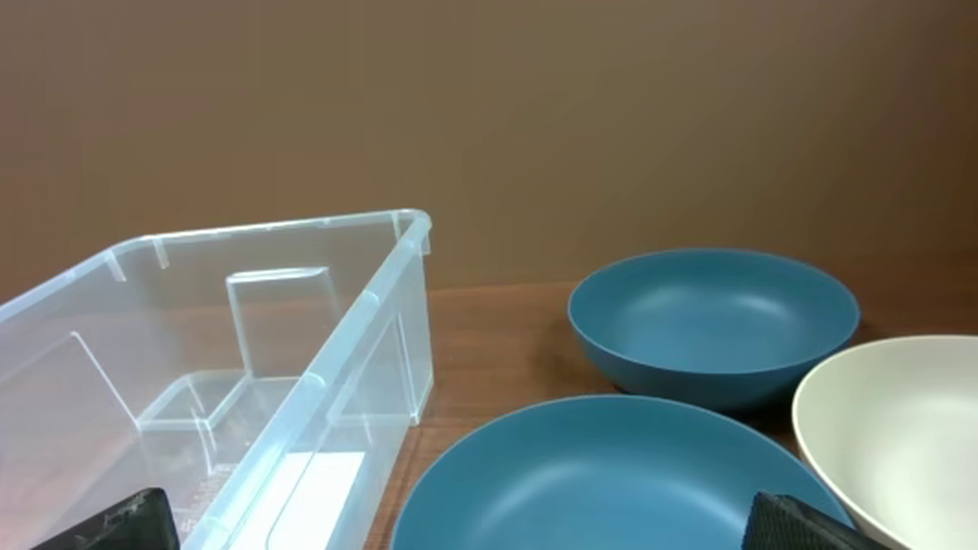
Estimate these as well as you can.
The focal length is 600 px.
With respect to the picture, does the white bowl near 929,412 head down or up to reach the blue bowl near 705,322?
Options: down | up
up
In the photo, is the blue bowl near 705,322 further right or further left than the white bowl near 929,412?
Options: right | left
left
